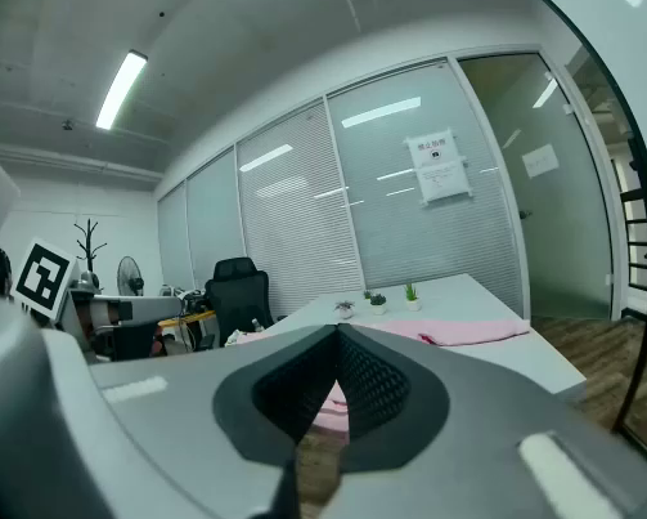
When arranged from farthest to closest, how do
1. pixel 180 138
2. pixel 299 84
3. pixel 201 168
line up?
1. pixel 180 138
2. pixel 201 168
3. pixel 299 84

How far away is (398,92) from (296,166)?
1.027 meters

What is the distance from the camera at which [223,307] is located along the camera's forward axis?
4.918ft

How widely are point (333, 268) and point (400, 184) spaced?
782 millimetres

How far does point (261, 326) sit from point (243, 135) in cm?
187.0

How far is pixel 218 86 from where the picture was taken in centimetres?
190.8

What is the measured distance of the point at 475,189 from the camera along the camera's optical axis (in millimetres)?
987

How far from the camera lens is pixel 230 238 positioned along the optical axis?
1952 mm

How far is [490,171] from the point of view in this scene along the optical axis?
918 mm

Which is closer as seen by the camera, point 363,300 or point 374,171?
point 363,300

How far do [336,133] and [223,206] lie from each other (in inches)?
56.08

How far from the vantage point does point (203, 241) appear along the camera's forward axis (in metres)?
2.183

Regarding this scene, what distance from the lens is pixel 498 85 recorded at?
2.583ft

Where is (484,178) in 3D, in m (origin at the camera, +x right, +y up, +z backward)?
(1.043, 0.499, -0.947)

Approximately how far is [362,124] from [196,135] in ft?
7.932

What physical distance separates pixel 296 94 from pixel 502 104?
1.812m

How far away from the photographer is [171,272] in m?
2.671

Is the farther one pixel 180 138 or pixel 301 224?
pixel 180 138

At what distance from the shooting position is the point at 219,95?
1.917 metres

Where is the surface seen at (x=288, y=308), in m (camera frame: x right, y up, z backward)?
(-0.307, -0.433, -1.713)

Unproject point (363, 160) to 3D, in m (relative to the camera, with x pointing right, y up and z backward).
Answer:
(0.287, 0.722, -1.283)

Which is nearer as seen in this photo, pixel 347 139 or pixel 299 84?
pixel 347 139

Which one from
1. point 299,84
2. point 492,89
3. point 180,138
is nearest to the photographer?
point 492,89
